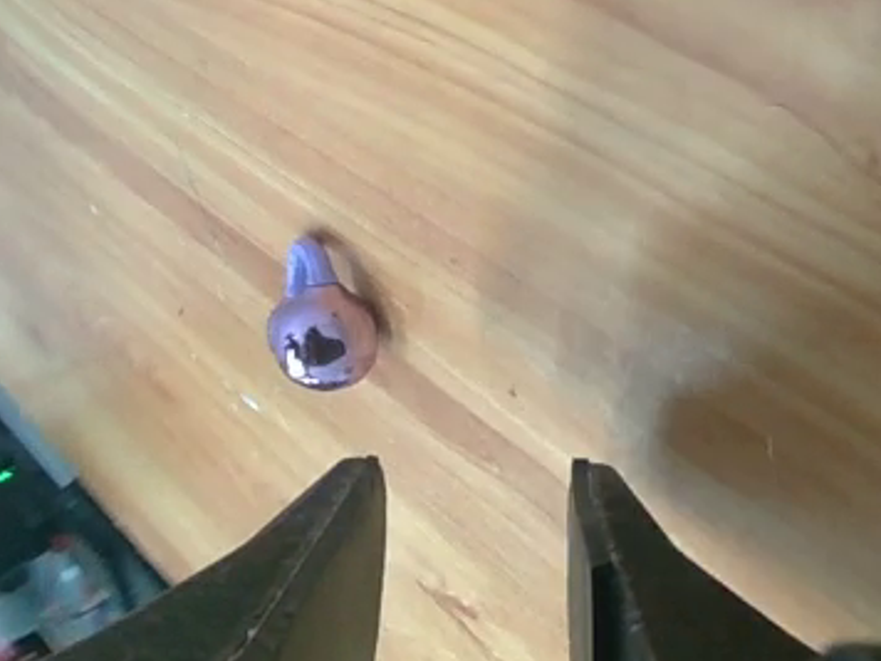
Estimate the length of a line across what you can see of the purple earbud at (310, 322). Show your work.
Physical size: about 1.7 cm
Endpoints: (274, 350), (351, 292)
Size in pixels = sqrt((351 - 274)^2 + (350 - 292)^2) = 96 px
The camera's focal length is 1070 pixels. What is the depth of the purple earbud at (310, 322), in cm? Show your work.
Depth = focal length * physical size / size in pixels = 1070 * 1.7 / 96 = 18.9 cm
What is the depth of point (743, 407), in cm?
12.9
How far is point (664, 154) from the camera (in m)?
0.118
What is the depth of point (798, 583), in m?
0.139
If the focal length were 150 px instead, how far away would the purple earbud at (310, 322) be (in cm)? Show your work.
Depth = focal length * physical size / size in pixels = 150 * 1.7 / 96 = 2.7 cm
